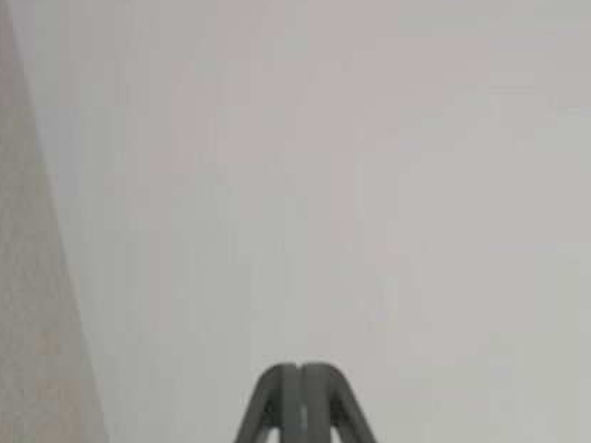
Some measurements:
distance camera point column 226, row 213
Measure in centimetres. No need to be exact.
Roughly 63 cm.
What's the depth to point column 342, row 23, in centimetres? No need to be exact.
About 55 cm.
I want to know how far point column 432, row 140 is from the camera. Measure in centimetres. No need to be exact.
Roughly 59 cm from the viewpoint.
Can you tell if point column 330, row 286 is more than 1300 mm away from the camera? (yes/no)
no
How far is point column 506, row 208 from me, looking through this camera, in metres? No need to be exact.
It's about 0.62 m away.
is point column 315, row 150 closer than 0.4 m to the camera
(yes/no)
no
